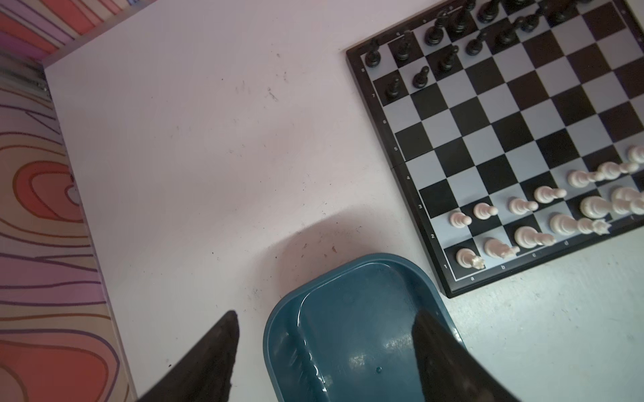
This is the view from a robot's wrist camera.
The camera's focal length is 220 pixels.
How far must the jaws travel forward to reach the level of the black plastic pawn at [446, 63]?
approx. 8.5 in
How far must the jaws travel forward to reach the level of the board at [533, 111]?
approx. 7.3 in
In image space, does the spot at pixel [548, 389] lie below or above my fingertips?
below
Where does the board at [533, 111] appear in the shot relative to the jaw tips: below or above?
above
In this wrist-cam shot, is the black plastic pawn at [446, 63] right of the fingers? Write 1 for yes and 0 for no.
1
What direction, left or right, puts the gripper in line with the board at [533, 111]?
right
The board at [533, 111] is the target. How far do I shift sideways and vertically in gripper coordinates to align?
right: 8.9 in, up: 2.3 in
